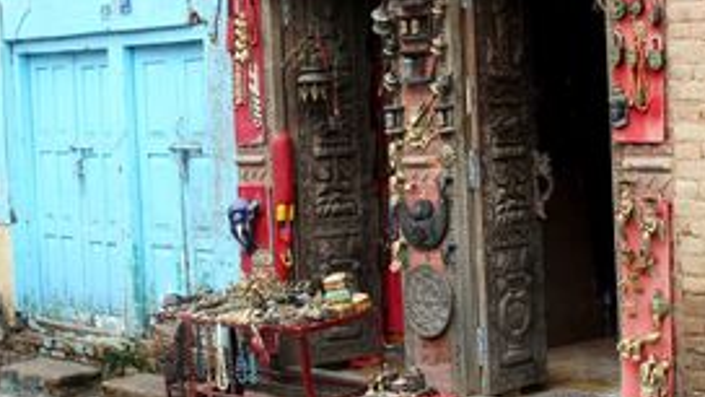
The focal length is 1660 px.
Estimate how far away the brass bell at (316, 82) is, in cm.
1187.5
